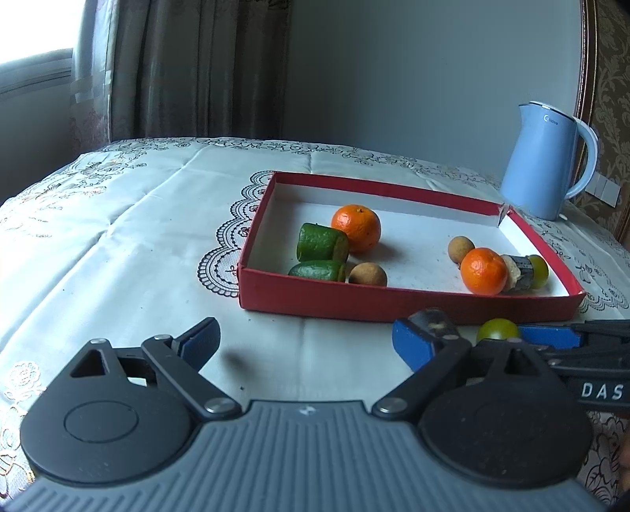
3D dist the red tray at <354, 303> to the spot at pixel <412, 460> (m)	0.14
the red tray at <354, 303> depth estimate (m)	0.18
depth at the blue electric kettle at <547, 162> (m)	0.41
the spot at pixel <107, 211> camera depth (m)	0.28
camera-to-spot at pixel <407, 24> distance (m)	0.89
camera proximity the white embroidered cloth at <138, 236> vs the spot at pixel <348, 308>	spot at pixel <348, 308>
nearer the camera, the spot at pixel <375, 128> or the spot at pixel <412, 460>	spot at pixel <412, 460>
